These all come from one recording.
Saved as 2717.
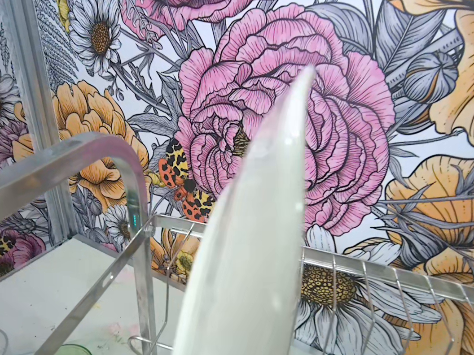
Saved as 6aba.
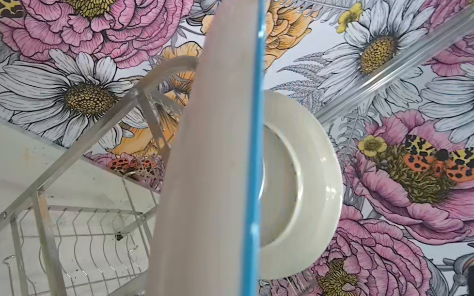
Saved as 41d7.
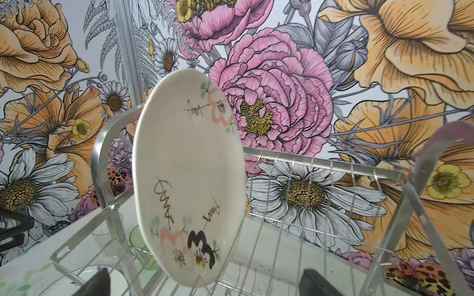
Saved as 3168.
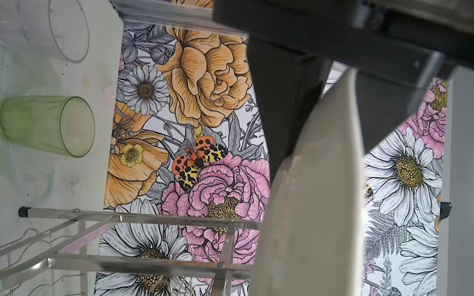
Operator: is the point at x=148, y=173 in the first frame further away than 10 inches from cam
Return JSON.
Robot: {"estimate": true}
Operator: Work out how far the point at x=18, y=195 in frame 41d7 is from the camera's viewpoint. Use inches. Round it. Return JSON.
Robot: {"estimate_in": 20}
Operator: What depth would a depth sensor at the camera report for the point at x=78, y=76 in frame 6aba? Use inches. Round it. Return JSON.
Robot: {"estimate_in": 23}
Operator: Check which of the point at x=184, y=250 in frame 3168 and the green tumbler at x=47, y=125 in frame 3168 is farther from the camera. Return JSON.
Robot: {"estimate": "point at x=184, y=250 in frame 3168"}
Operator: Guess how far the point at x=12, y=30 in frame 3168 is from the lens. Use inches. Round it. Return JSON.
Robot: {"estimate_in": 15}
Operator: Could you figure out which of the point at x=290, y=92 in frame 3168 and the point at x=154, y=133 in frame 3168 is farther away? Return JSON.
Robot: {"estimate": "point at x=154, y=133 in frame 3168"}
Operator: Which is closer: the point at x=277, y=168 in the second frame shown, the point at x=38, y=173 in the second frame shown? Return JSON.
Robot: {"estimate": "point at x=277, y=168 in the second frame shown"}
